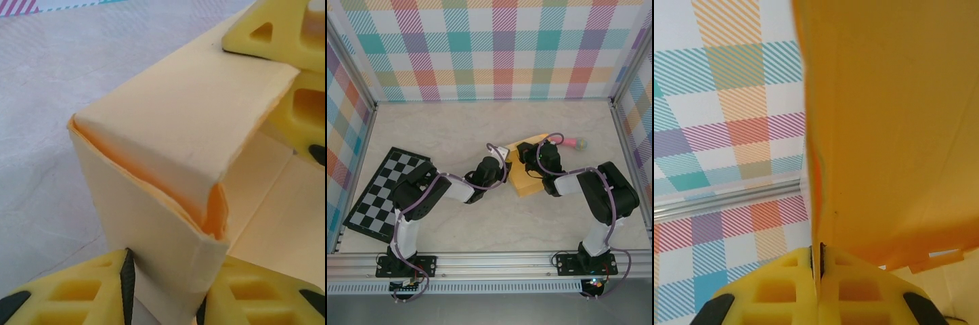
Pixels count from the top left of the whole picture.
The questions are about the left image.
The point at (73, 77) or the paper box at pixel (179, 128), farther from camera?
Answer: the point at (73, 77)
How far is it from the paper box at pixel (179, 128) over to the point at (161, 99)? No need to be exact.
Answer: approx. 1 cm
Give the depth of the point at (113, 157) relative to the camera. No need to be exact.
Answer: approx. 6 cm
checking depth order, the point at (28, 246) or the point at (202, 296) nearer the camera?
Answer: the point at (202, 296)
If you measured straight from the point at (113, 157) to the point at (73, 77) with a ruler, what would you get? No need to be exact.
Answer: approx. 21 cm
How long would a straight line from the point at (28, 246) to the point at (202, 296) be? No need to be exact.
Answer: approx. 11 cm
